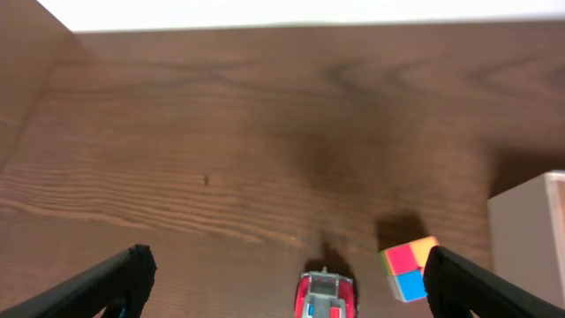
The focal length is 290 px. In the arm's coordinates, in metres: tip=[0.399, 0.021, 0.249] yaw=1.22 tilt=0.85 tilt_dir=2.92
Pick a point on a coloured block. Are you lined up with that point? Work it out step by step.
Coloured block: at (399, 255)
Where the gripper would land if lowered vertically: (314, 271)
Gap right in the picture ≈ 0.084 m
Gap up in the picture ≈ 0.015 m
Picture right, in the arm's axes = (cos(yaw), sin(yaw)) = (cos(1.22), sin(1.22)) = (0.344, 0.939)
Picture up, in the arm's axes = (-sin(yaw), cos(yaw)) = (-0.939, 0.344)
Move = gap right × picture right + gap up × picture up = 0.084 × (0.344, 0.939) + 0.015 × (-0.939, 0.344) = (0.015, 0.084) m
Goal = tip + move = (0.399, 0.021) + (0.015, 0.084) = (0.414, 0.105) m
Distance to move = √(0.015² + 0.084²) = 0.085 m
Lined up (within 0.02 m)? 0.085 ≥ 0.02, so no
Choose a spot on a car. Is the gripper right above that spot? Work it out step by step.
Car: at (324, 300)
Where the gripper would land if lowered vertically: (314, 271)
Gap right in the picture ≈ 0.010 m
Gap up in the picture ≈ -0.024 m
Picture right, in the arm's axes = (cos(yaw), sin(yaw)) = (cos(1.22), sin(1.22)) = (0.344, 0.939)
Picture up, in the arm's axes = (-sin(yaw), cos(yaw)) = (-0.939, 0.344)
Move = gap right × picture right + gap up × picture up = 0.010 × (0.344, 0.939) + (-0.024) × (-0.939, 0.344) = (0.026, 0.001) m
Goal = tip + move = (0.399, 0.021) + (0.026, 0.001) = (0.425, 0.022) m
Distance to move = √(0.026² + 0.001²) = 0.026 m
Lined up (within 0.02 m)? 0.026 ≥ 0.02, so no
